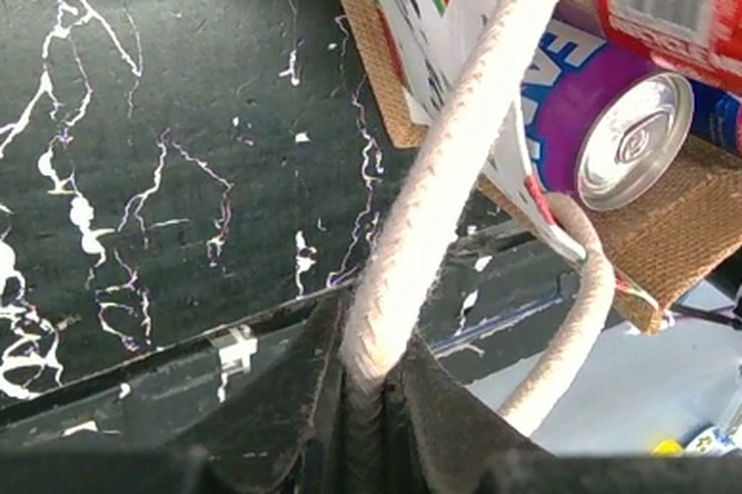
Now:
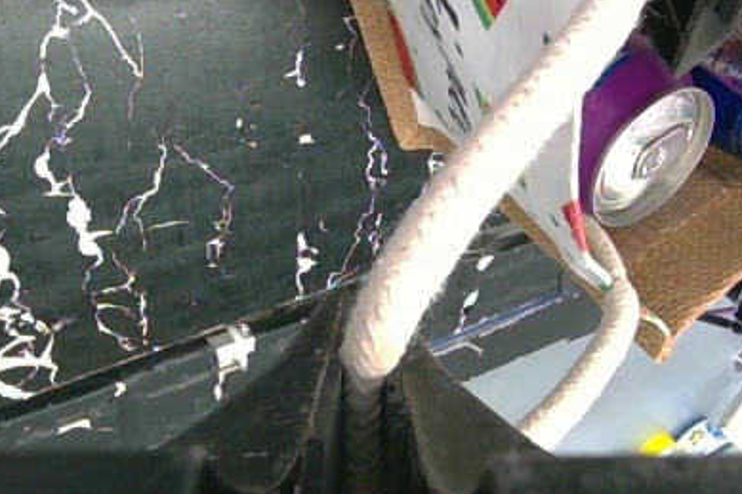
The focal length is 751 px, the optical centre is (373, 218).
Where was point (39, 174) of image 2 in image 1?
[42, 172]
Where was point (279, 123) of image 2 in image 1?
[275, 121]
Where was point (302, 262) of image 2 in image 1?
[301, 261]
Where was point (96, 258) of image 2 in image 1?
[99, 256]
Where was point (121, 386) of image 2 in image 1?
[125, 387]
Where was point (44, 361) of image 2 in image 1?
[50, 361]
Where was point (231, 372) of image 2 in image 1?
[234, 374]
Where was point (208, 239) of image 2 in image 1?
[209, 237]
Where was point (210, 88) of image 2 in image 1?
[207, 87]
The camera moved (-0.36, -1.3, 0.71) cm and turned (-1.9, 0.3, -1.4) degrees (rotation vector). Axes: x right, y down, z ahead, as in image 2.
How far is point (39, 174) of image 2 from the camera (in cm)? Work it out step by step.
Same point in image 1: (42, 172)
Lens distortion: small
Corrected for the turn = (42, 172) rotated by (1.9, -0.3, 1.4) degrees = (38, 139)
Parallax in y = 139 - 174 = -35 px
Pixels from centre = 139 - 218 = -79 px
Depth = (focal length × move down - pixels from centre × move ahead) / parallax = (751 × (-1.3) - (-79) × 0.71) / (-35) = (-976.3 - (-56.09)) / (-35) = -920.21 / (-35) = 26.3 cm
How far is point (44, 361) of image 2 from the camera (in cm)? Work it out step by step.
Same point in image 1: (50, 361)
Lens distortion: small
Corrected for the turn = (50, 361) rotated by (1.9, -0.3, 1.4) degrees = (44, 328)
Parallax in y = 328 - 361 = -33 px
Pixels from centre = 328 - 218 = 110 px
Depth = (focal length × move down - pixels from centre × move ahead) / parallax = (751 × (-1.3) - 110 × 0.71) / (-33) = (-976.3 - 78.1) / (-33) = -1054.4 / (-33) = 32.0 cm
